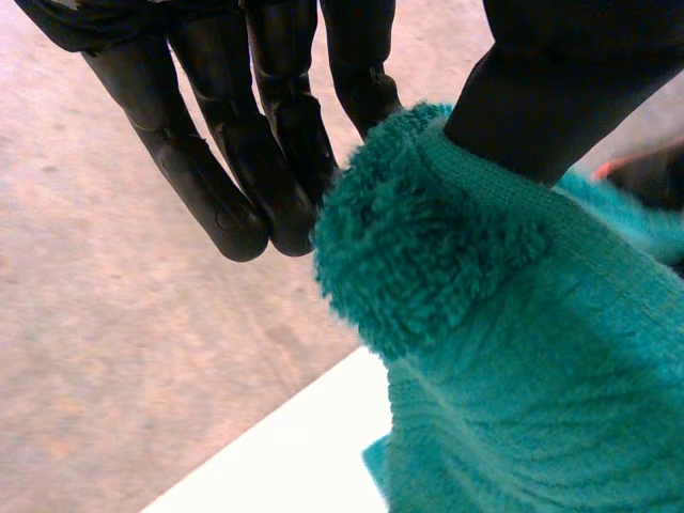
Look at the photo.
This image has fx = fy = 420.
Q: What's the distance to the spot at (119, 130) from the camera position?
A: 60.4 centimeters
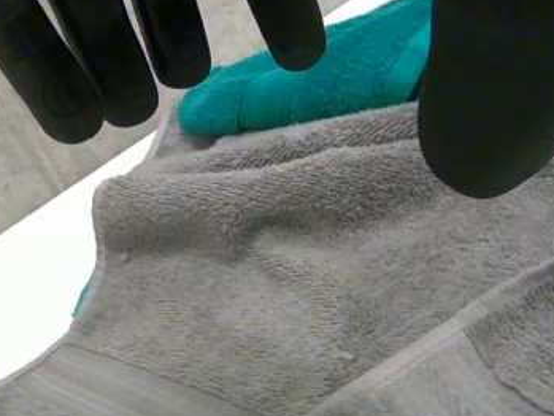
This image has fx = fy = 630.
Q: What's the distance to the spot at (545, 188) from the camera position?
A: 29.2 centimeters
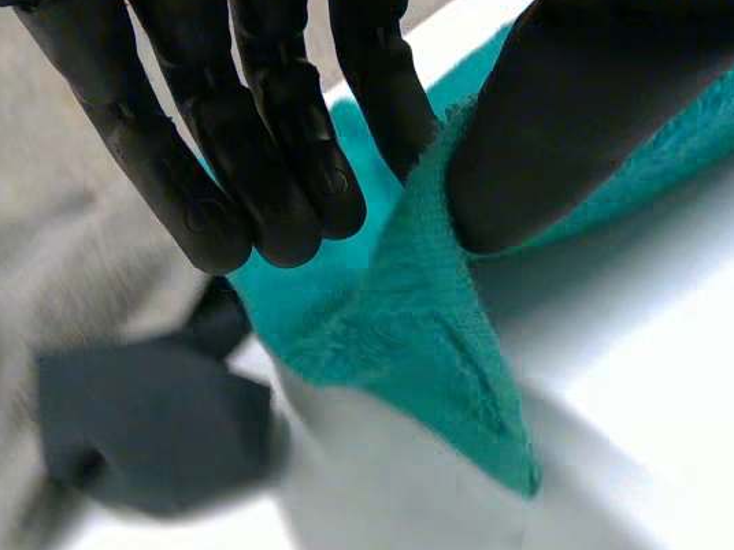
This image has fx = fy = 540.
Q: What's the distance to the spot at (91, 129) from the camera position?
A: 57.6 centimeters
